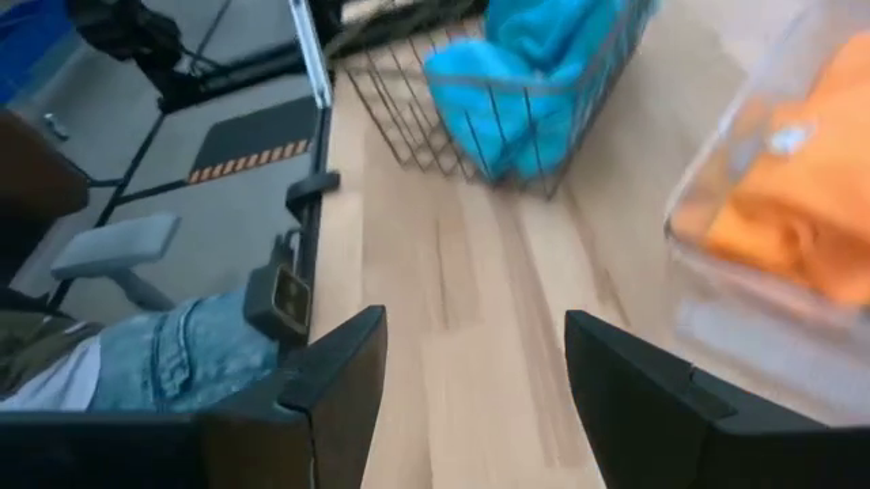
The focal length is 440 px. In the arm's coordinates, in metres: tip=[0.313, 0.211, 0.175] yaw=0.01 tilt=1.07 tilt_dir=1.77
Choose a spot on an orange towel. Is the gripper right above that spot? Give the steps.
Orange towel: pixel (790, 228)
Where the gripper would land: (563, 472)
Error right in the image ≈ 0.149 m
Error up in the image ≈ 0.109 m
Image right, in the arm's axes = (cos(yaw), sin(yaw)) = (cos(0.01), sin(0.01)) = (1.000, 0.010)
Image up, in the arm's axes = (-sin(yaw), cos(yaw)) = (-0.010, 1.000)
Move = error right * image right + error up * image up = 0.149 * (1.000, 0.010) + 0.109 * (-0.010, 1.000) = (0.148, 0.110) m
Goal = tip + move = (0.313, 0.211) + (0.148, 0.110) = (0.461, 0.321) m
Distance to move = sqrt(0.148^2 + 0.110^2) = 0.184 m
Lined up (within 0.02 m)? 0.184 >= 0.02, so no
